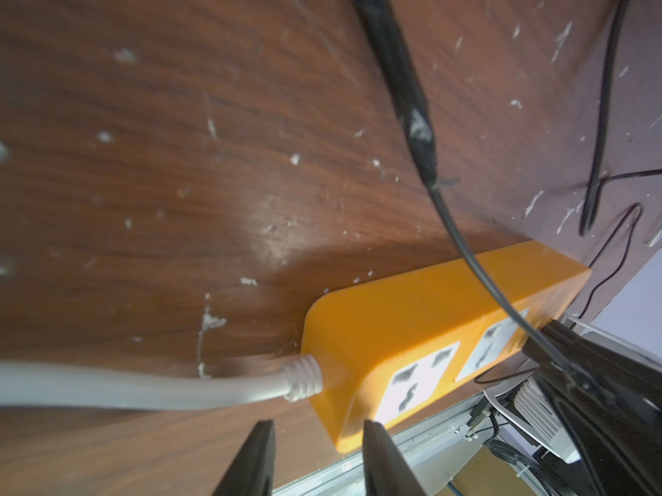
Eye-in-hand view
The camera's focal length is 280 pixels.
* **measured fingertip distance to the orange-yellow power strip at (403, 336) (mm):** 39
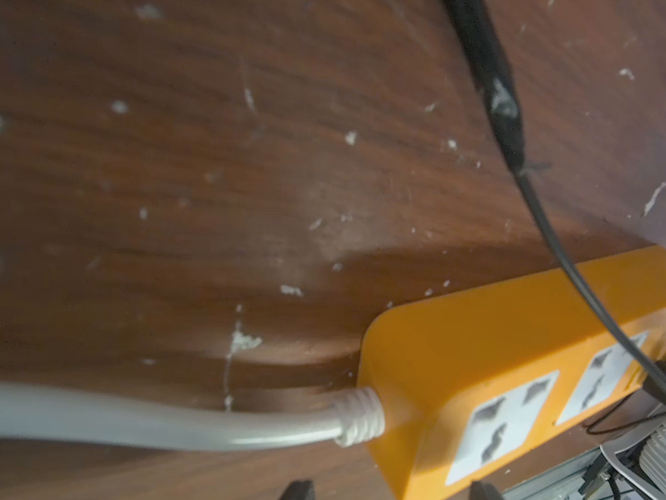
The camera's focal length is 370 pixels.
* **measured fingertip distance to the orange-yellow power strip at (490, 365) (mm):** 37
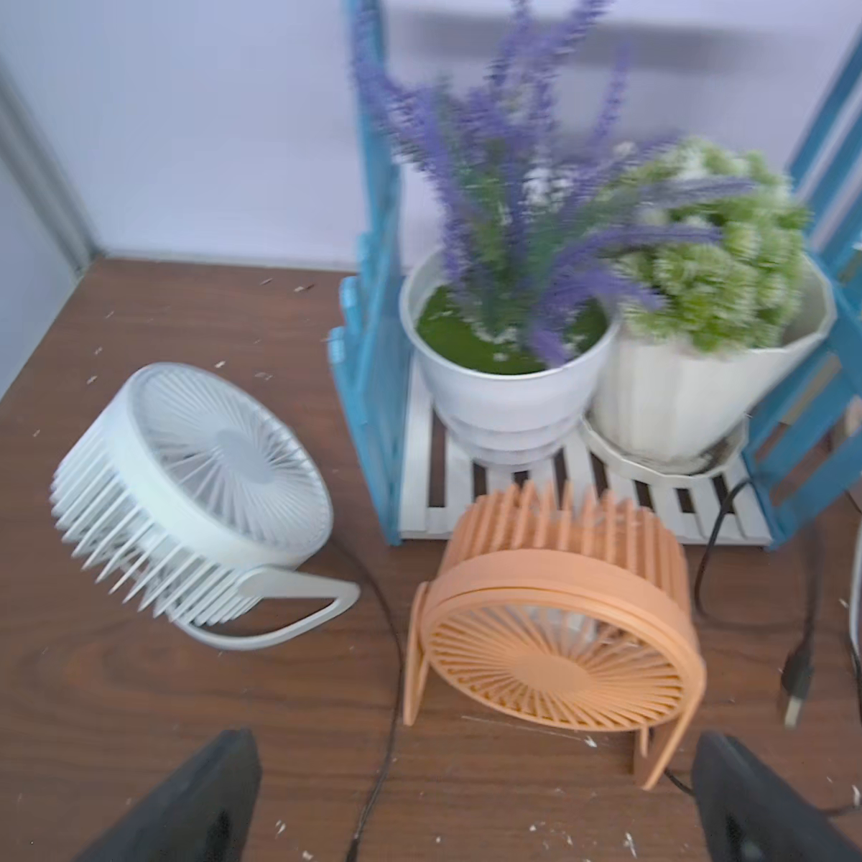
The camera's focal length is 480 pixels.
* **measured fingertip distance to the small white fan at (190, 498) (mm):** 190
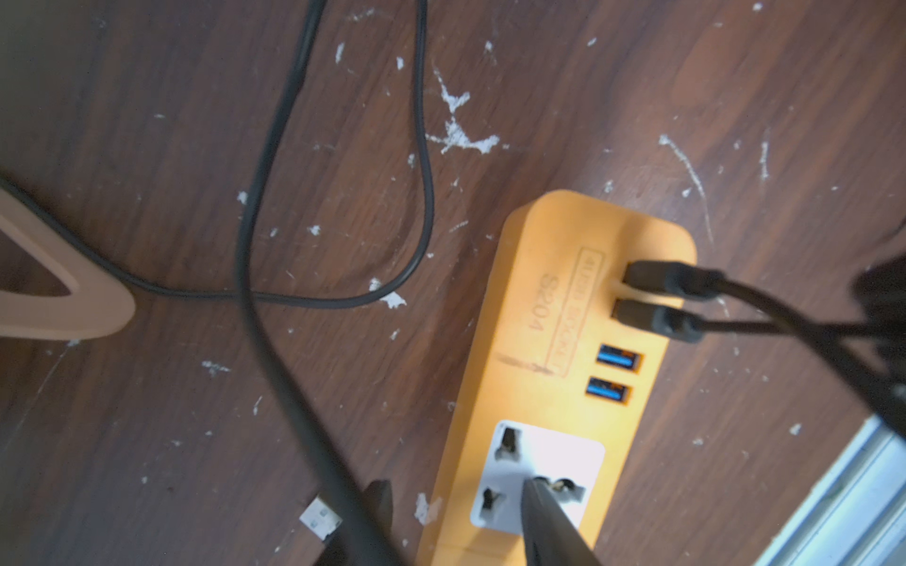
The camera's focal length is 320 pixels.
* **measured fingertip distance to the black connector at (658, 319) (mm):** 70
